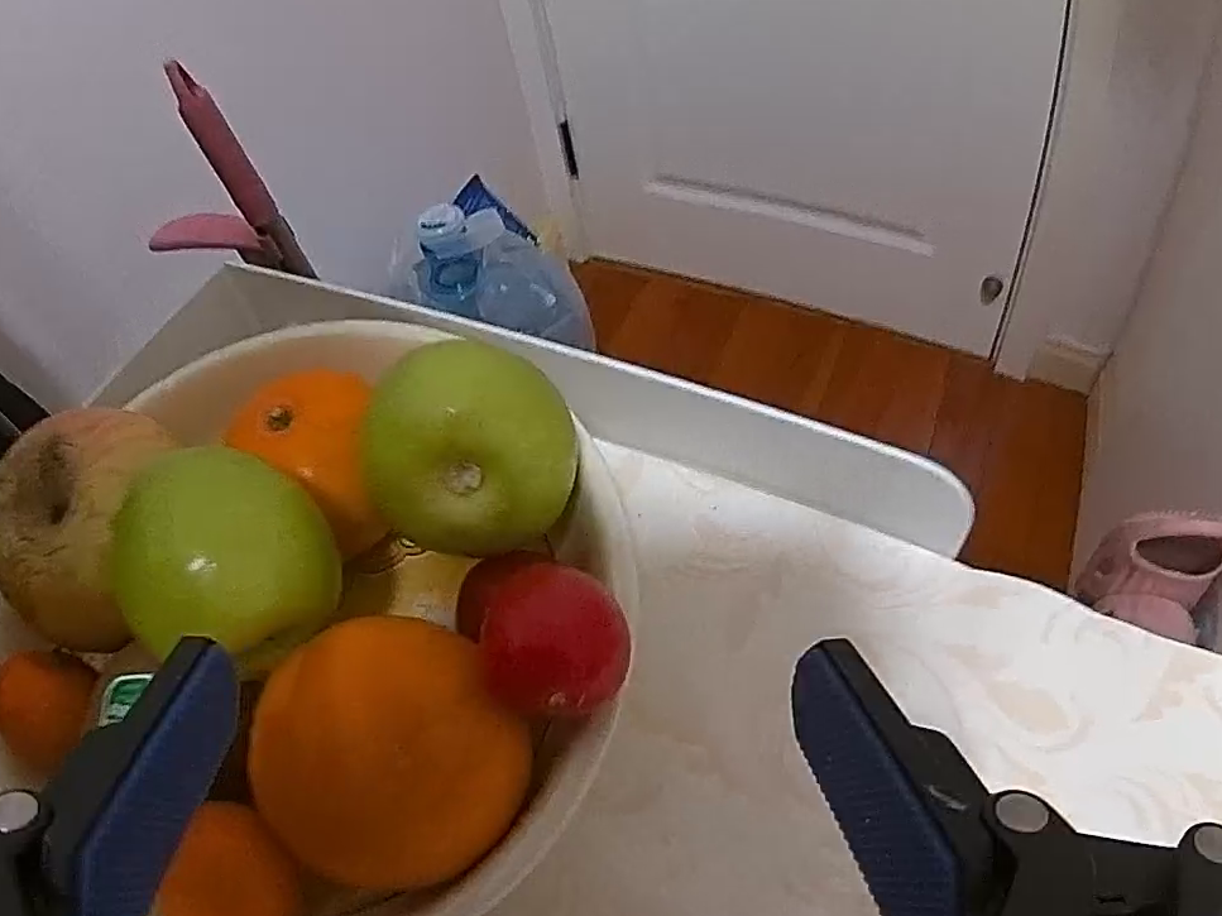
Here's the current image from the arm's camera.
From the small red fruit at pixel (552,639), the spot where the cream bowl at pixel (609,492) is lies, in the camera's frame, 0.6 inches right, 1.0 inches up and 1.7 inches forward.
Pushing the small red fruit at pixel (552,639) to the blue bag at pixel (496,277) moves it, in depth from the camera, farther
Along the image's vertical axis, the small red fruit at pixel (552,639) is displaced from the blue bag at pixel (496,277) in this direction: down.
